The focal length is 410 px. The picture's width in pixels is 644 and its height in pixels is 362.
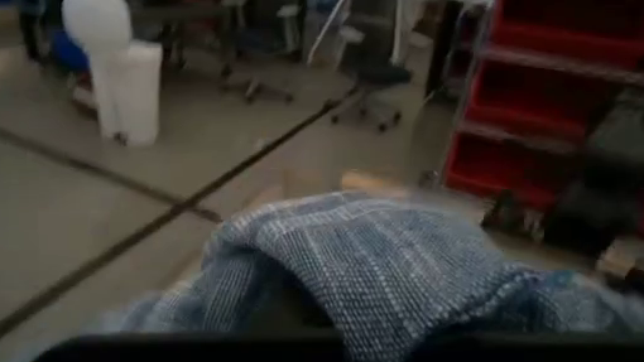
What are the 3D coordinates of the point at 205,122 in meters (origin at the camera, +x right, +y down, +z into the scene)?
(-0.883, -0.437, 3.042)

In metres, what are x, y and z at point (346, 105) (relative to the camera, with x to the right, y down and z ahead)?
(0.207, -0.655, 3.550)

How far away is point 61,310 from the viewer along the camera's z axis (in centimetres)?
140.0

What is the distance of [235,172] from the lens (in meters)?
2.46

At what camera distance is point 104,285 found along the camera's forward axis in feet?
5.03

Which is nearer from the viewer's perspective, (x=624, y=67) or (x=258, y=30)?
(x=624, y=67)

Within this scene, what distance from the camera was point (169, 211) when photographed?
201.7 centimetres

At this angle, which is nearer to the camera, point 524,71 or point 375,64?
point 524,71

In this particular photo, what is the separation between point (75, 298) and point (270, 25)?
2805 mm

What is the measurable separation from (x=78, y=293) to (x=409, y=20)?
4476mm

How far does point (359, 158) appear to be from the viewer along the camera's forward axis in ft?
9.36

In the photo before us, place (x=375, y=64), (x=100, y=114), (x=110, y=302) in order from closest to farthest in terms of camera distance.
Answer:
(x=110, y=302), (x=100, y=114), (x=375, y=64)

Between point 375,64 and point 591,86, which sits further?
point 375,64

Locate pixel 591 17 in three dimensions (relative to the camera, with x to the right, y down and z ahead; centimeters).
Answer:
(108.8, -66.4, 168.1)

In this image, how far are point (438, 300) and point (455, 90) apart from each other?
424.3 centimetres

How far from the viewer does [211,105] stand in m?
3.36

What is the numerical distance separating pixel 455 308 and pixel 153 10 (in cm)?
361.0

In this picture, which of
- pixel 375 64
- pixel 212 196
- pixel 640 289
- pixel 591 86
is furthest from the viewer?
pixel 375 64

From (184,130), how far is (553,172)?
2.27m

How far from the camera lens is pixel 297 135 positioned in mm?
3063

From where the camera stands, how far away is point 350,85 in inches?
173.25

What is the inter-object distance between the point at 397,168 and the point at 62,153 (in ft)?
6.92

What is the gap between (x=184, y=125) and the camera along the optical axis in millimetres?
2949
